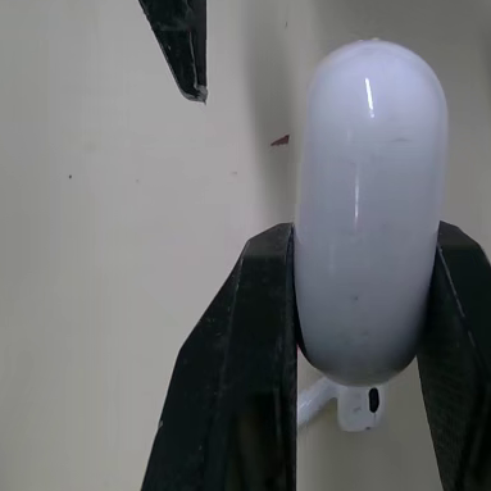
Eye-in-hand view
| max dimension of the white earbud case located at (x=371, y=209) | 2.0 in |
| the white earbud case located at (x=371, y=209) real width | 0.8 in |
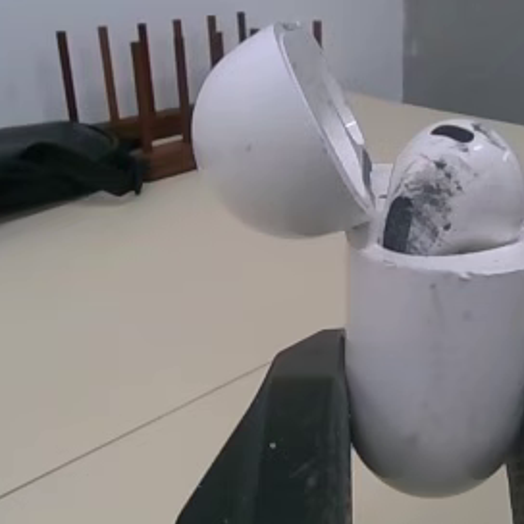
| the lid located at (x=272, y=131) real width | 0.6 in |
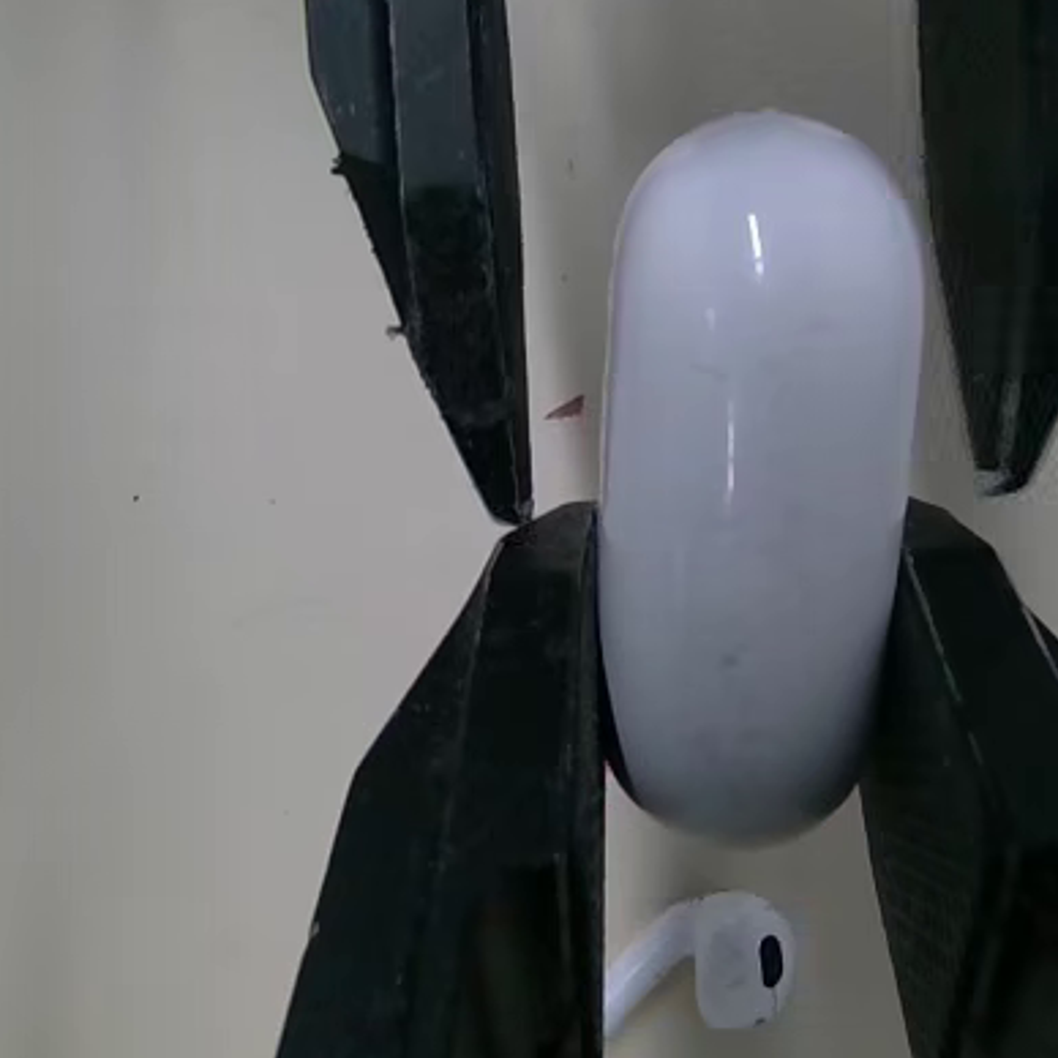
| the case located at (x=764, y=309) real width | 0.8 in |
